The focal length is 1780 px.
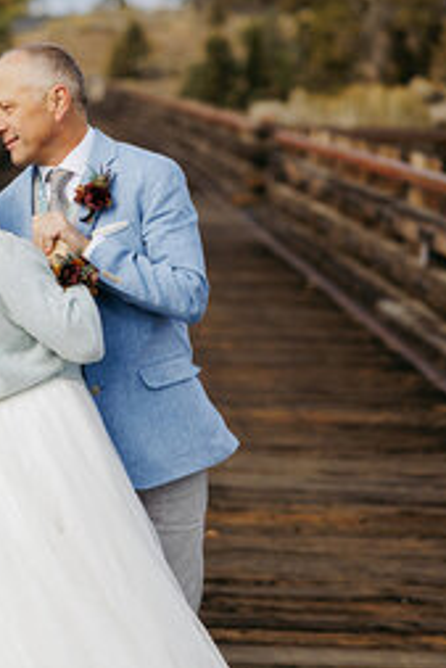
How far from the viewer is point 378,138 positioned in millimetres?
20816

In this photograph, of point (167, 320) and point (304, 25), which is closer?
point (167, 320)

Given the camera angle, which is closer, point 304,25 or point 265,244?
point 265,244

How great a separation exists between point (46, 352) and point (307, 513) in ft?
12.9

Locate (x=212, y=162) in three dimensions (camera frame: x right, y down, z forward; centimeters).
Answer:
(-17, -272, 2826)

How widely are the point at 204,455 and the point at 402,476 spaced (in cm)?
424

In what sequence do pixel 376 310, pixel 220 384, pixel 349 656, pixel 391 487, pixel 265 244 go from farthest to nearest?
pixel 265 244 > pixel 376 310 > pixel 220 384 > pixel 391 487 > pixel 349 656

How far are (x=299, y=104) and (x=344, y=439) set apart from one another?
32593 mm

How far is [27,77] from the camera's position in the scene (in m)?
3.83

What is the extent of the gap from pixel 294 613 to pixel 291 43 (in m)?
69.1

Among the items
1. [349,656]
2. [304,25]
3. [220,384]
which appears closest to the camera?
[349,656]

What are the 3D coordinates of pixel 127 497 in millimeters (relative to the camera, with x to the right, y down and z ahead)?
(-205, 353, 3857)

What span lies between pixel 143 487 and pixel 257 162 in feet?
63.5

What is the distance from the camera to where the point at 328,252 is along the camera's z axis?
15.9 meters

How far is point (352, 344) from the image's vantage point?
39.7ft

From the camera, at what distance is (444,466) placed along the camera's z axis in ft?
28.1

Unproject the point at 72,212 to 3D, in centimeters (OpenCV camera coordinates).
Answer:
(-34, -27, 402)

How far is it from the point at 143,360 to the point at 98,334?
0.44 m

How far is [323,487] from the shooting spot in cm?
811

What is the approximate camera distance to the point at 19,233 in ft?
13.7

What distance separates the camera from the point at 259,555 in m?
6.99

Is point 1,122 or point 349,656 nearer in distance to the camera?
point 1,122

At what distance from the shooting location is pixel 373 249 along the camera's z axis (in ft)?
47.4
